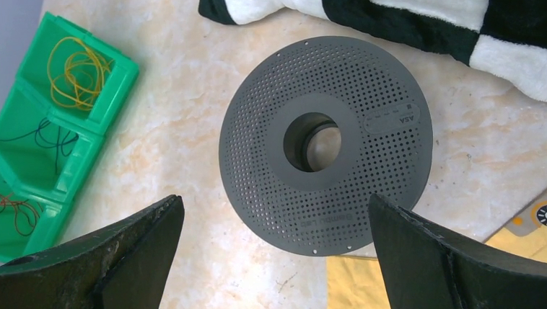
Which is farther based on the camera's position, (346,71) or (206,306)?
(206,306)

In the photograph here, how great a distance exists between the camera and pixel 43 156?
1.821 ft

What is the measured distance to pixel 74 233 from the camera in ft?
1.687

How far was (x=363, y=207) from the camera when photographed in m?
0.251

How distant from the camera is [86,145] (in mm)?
472

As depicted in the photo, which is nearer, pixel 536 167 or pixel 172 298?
pixel 536 167

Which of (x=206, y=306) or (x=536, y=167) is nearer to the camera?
(x=536, y=167)

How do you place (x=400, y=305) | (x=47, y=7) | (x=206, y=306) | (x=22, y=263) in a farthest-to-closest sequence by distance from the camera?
1. (x=47, y=7)
2. (x=206, y=306)
3. (x=400, y=305)
4. (x=22, y=263)

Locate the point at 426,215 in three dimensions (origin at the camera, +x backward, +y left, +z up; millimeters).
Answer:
(-288, -145, -58)

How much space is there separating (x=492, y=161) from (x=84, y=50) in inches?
22.80

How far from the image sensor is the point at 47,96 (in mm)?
475

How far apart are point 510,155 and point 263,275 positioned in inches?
10.78

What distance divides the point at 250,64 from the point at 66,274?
36.5cm

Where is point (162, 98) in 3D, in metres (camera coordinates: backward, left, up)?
(-0.467, 0.163, 0.083)

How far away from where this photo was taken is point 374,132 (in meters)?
0.255

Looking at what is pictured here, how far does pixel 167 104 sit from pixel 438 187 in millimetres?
371

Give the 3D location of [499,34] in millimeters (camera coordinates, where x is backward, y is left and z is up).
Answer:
(-217, -162, 86)

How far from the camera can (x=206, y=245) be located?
39.4 cm

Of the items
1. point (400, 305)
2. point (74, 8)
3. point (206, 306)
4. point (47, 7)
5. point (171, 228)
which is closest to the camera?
point (400, 305)

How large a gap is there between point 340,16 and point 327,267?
0.833 feet

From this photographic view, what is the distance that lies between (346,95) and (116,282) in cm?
22.9

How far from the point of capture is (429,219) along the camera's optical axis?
11.26 inches

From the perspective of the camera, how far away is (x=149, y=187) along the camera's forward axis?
45.3cm
